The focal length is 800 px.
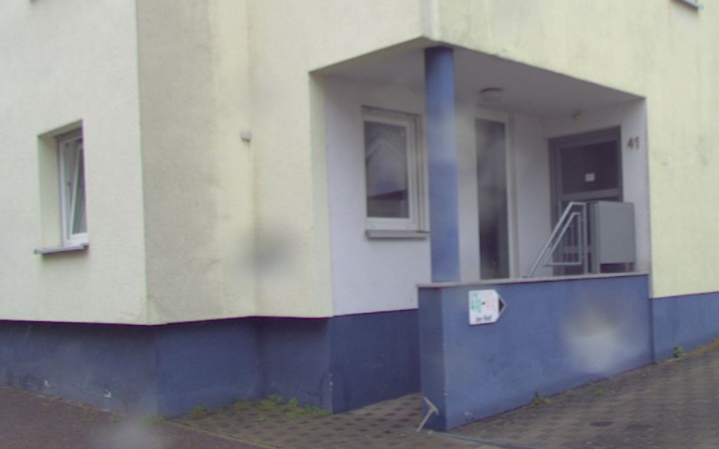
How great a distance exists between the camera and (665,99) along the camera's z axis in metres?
9.16

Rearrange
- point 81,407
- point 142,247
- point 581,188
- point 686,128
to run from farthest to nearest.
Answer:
point 581,188 > point 686,128 > point 81,407 > point 142,247

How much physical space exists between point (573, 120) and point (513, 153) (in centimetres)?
84

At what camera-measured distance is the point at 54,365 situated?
948 cm

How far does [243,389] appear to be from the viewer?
8.25 metres

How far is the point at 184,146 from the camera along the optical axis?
311 inches

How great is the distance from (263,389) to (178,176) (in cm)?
227

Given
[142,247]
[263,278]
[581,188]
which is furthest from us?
[581,188]

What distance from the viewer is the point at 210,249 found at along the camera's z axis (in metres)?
8.01

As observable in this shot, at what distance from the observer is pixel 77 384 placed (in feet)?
29.5

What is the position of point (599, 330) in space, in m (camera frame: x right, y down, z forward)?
(2.50, 1.07, 8.03)

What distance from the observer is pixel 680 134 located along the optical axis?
30.6 ft

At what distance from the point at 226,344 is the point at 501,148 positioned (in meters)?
4.03

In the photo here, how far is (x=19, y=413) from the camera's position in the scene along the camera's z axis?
9.08m

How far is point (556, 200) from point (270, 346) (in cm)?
412

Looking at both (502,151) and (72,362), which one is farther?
(502,151)

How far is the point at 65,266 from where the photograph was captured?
29.0ft

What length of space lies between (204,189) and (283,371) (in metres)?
1.91

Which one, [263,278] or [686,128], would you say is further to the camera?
[686,128]

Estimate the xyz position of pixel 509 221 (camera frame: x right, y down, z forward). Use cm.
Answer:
(184, -4, 962)

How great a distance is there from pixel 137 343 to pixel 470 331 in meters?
3.29

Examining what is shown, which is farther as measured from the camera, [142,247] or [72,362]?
[72,362]

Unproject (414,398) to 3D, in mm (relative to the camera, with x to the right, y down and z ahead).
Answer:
(569, 1742, 8178)
